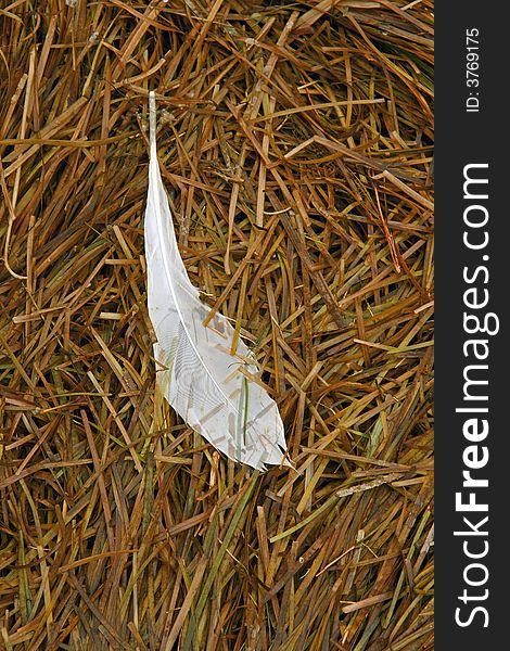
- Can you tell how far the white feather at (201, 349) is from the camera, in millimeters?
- 481 mm.
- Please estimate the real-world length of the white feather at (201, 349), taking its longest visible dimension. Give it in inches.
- 6.1 in.
